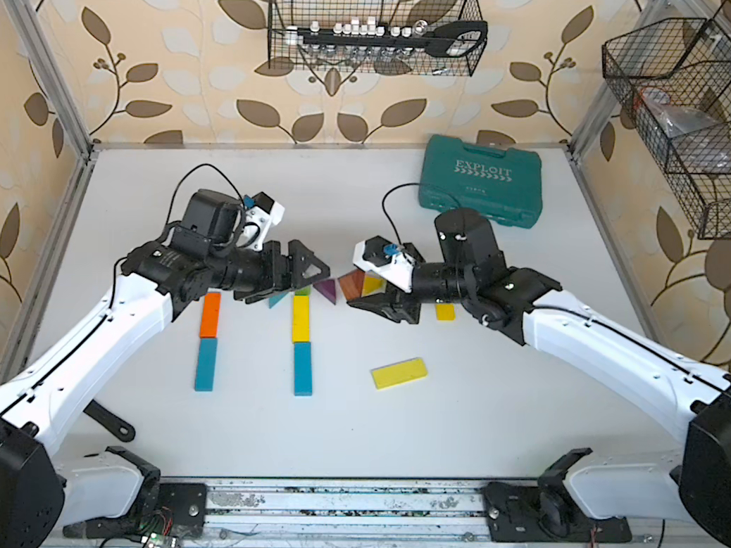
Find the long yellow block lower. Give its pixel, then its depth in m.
(401, 372), 0.891 m
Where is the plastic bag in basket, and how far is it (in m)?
(692, 139), 0.712 m
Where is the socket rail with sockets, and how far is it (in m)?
(361, 37), 0.836 m
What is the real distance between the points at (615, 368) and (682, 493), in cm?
11.1
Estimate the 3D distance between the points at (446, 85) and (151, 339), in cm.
85.9
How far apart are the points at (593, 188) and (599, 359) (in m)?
0.83
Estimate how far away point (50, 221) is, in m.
1.16
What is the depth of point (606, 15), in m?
1.00
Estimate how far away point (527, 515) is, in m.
0.74
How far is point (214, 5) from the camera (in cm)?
99.0
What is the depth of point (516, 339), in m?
0.60
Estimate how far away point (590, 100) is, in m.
1.16
